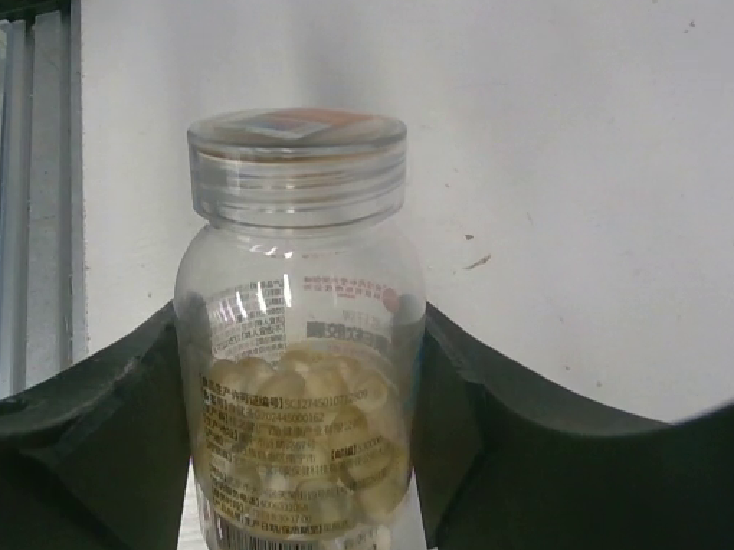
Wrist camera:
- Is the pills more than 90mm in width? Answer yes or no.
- No
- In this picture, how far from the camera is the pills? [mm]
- Around 100mm
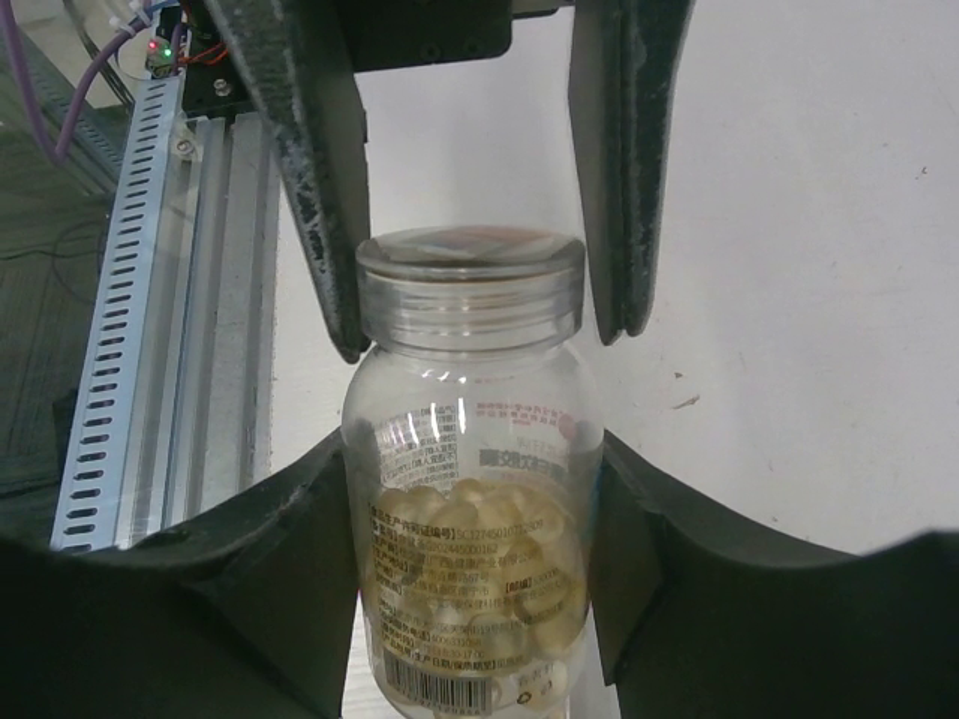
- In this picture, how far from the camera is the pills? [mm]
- Around 100mm
